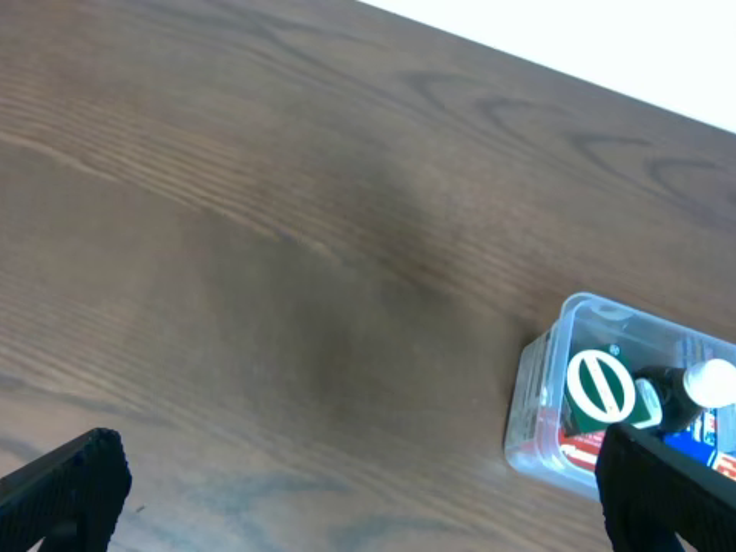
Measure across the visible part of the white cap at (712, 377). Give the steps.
Actual span ≈ 3.2 cm
Endpoints: (708, 360), (719, 406)
Span in pixels = √((719 − 708)² + (406 − 360)²) = 47 px
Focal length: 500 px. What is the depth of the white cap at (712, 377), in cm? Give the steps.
Depth = focal length × actual span ÷ span in pixels = 500 × 3.2 ÷ 47 = 34.0 cm
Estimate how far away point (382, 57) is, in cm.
56.9
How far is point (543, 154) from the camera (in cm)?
54.2
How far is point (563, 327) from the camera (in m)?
0.358
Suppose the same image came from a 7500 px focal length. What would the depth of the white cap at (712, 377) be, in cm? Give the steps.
Depth = focal length × actual span ÷ span in pixels = 7500 × 3.2 ÷ 47 = 510.6 cm
